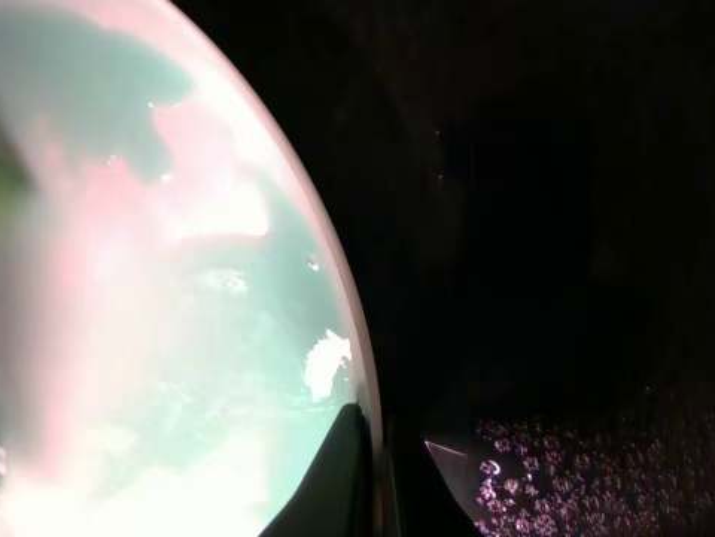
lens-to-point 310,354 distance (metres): 0.103
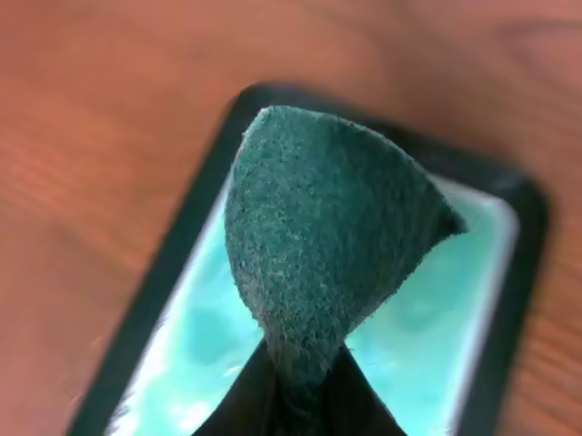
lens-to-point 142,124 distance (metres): 0.272
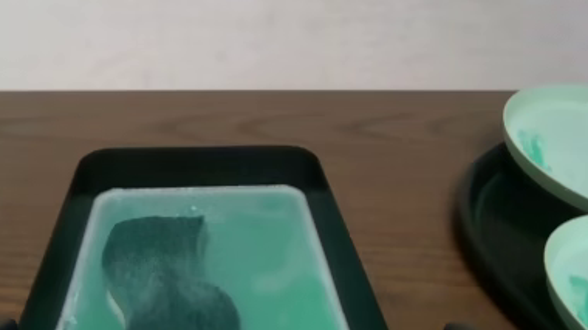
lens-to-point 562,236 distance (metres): 0.372
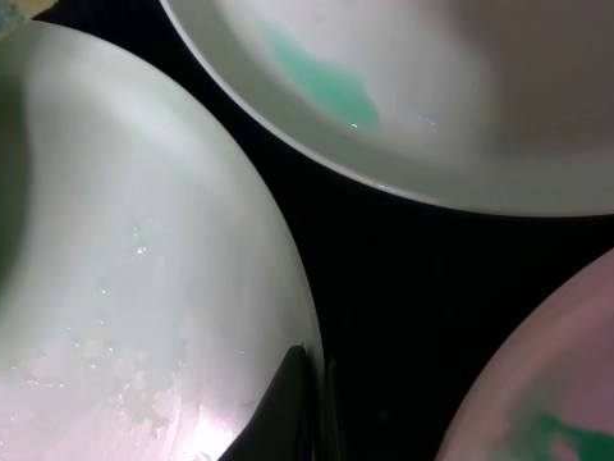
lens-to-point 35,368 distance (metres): 0.118
